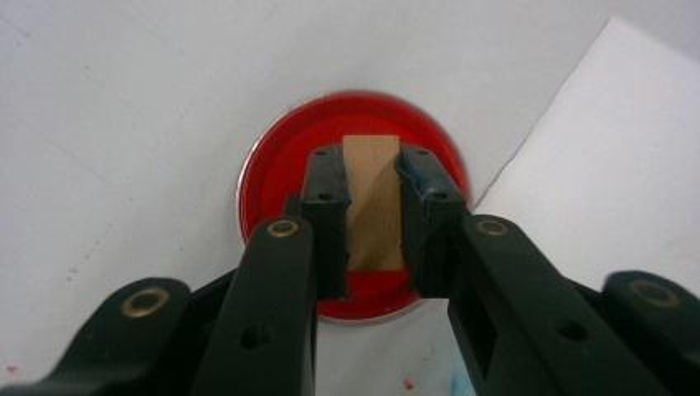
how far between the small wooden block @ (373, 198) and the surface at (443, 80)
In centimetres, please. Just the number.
6.5
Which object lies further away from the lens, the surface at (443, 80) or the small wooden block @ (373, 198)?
surface at (443, 80)
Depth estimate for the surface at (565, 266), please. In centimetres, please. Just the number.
12.4
